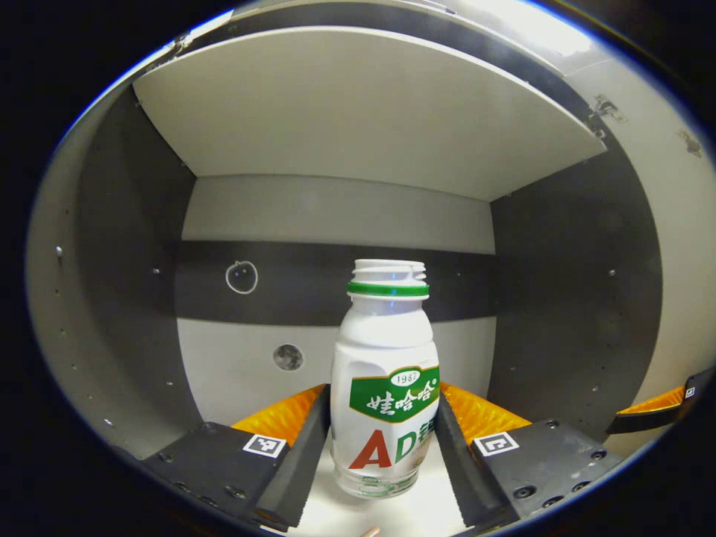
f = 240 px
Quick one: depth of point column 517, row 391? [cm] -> 26.4 centimetres.
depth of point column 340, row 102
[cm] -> 16.6 centimetres.
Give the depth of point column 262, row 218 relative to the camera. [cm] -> 29.4 centimetres.
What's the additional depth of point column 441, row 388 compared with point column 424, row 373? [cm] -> 3.1 centimetres.
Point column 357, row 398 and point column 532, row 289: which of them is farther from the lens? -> Point column 532, row 289.
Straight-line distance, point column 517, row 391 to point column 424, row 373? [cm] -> 32.4 centimetres.
